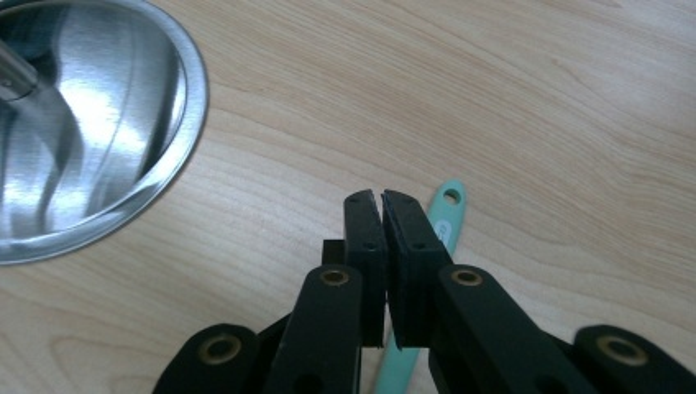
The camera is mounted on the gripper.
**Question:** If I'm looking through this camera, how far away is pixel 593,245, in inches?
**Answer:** 6.1in.

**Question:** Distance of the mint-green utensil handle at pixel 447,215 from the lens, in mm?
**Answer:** 155mm.

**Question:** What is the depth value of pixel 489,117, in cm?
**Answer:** 17.7cm.

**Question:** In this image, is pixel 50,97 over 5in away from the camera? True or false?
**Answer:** True.

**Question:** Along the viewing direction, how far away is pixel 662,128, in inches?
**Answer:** 7.0in.

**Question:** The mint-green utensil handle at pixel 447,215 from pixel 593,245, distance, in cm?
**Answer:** 6.6cm.

